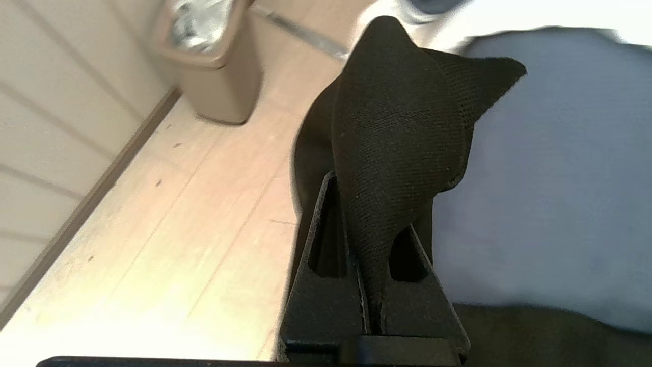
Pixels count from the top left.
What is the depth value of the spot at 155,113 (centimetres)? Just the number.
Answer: 90.3
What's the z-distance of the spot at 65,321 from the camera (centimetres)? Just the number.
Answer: 78.0
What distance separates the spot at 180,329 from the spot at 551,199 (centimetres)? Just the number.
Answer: 79.3
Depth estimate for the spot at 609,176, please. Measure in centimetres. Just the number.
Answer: 31.9
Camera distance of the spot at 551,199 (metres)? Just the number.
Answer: 0.314
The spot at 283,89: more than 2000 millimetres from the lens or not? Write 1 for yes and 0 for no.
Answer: 0
